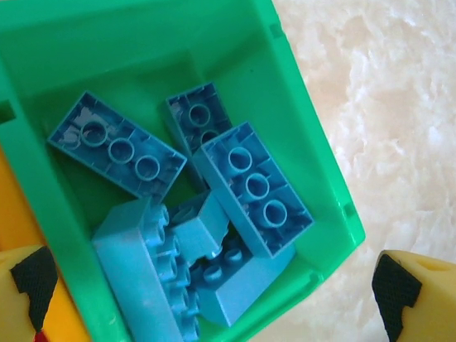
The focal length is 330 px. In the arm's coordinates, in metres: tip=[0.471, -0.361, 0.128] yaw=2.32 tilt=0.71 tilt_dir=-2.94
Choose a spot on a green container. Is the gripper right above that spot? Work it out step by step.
Green container: pixel (158, 27)
Going straight down, the gripper lands at: (168, 242)
Error right in the image ≈ -0.005 m
Error up in the image ≈ 0.099 m
Image right, in the arm's axes = (cos(yaw), sin(yaw)) = (cos(2.32), sin(2.32)) = (-0.681, 0.732)
Image up, in the arm's axes = (-sin(yaw), cos(yaw)) = (-0.732, -0.681)
Move = error right · image right + error up · image up = -0.005 · (-0.681, 0.732) + 0.099 · (-0.732, -0.681) = (-0.069, -0.071) m
Goal = tip + move = (0.471, -0.361) + (-0.069, -0.071) = (0.402, -0.432) m
Distance to move = √((-0.069)² + (-0.071)²) = 0.099 m
Lined up (within 0.02 m)? 0.099 ≥ 0.02, so no
